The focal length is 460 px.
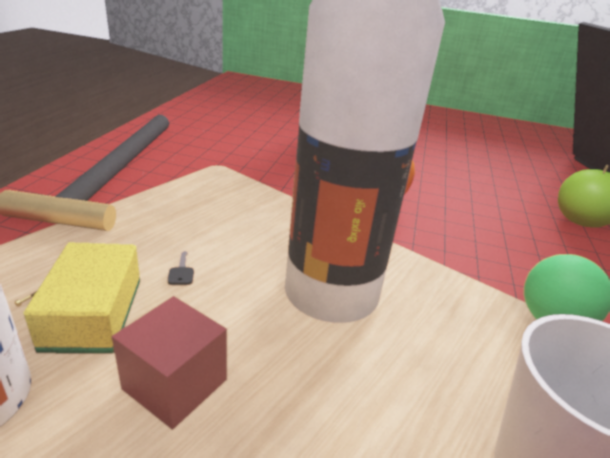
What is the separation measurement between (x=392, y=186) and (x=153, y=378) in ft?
0.657

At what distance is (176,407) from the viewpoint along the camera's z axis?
0.284 meters

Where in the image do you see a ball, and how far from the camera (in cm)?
(567,288), 36.6 cm

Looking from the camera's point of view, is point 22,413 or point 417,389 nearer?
point 22,413

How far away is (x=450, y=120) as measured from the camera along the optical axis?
889 mm

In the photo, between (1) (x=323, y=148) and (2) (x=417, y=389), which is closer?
(1) (x=323, y=148)

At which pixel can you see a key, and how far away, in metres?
[181, 273], 0.416 metres

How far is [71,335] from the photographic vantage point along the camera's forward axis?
1.058 feet

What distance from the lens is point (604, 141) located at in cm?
68.2

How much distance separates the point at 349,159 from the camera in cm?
30.8

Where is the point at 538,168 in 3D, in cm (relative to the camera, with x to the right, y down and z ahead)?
(36.8, -9.5, 72.3)

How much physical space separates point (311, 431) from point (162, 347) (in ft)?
0.361

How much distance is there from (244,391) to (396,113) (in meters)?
0.214

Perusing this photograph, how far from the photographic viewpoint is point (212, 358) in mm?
298

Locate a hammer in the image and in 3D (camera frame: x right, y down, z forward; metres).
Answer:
[84,187], at (-0.238, -0.045, 0.495)

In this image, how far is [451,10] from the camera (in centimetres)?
87.4

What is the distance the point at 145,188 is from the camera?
551 mm

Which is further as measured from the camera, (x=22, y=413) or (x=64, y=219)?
(x=64, y=219)

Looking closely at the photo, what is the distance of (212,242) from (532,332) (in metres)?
0.308

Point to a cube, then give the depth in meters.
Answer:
(171, 360), 0.274 meters

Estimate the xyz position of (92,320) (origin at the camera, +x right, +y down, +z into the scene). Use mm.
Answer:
(-146, 63, 317)
